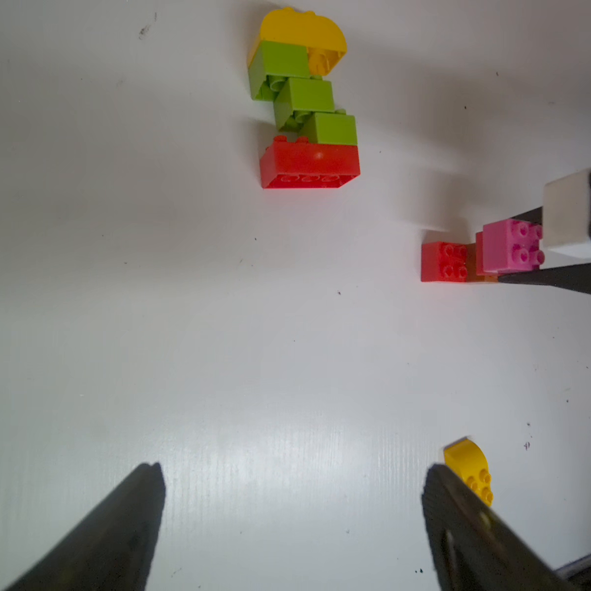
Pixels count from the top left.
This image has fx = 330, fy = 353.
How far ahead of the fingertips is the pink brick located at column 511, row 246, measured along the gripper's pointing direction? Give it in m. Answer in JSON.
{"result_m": 0.174}
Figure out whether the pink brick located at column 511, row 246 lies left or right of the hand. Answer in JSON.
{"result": "right"}
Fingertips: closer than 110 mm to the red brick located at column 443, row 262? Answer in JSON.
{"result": false}
